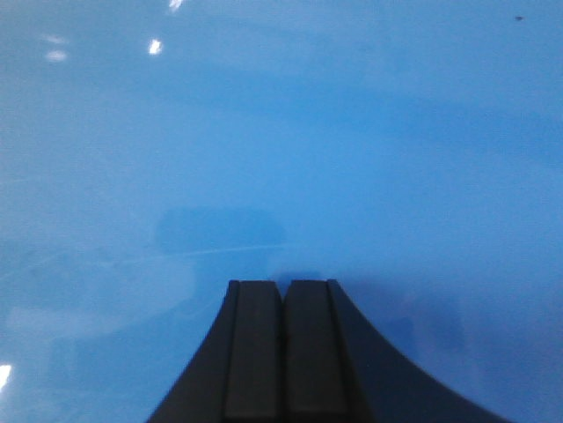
distance camera point [298, 252]
Report lengths in inches.
5.3 in.
Compute the depth of point [548, 275] in camera coordinates. Report lengths in inches.
5.4 in.
Kindly provide the distance between point [376, 270] and point [544, 242]. Report lengths in inches.
2.1 in.
So how far away from us is point [117, 148] in this picture? Report lengths in inches.
5.5 in.
